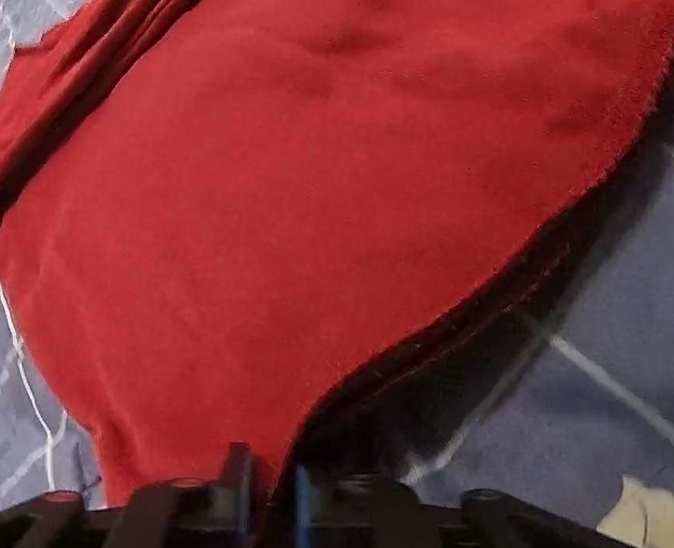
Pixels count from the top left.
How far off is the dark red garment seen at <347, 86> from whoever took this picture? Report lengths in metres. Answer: 0.217 m from the camera.
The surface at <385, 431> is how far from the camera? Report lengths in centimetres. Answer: 16.3 cm.
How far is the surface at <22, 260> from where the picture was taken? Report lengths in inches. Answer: Around 11.4 in.
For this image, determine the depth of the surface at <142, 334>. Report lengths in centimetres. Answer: About 21.7 cm from the camera.
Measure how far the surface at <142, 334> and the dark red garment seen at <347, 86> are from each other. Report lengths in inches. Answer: 4.9 in or so.
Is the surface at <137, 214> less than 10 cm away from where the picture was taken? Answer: No
